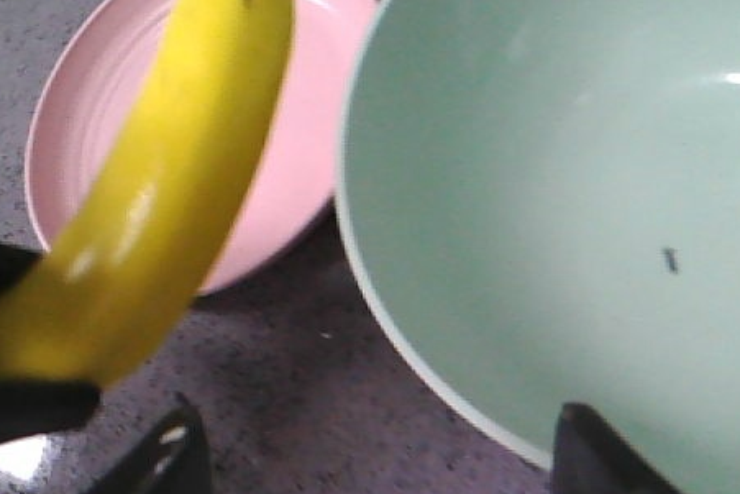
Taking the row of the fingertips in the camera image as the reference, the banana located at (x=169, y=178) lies above it.
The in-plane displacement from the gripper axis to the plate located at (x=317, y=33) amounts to 0.023 m to the left and 0.030 m up.
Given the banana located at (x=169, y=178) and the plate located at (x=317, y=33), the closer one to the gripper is the banana.
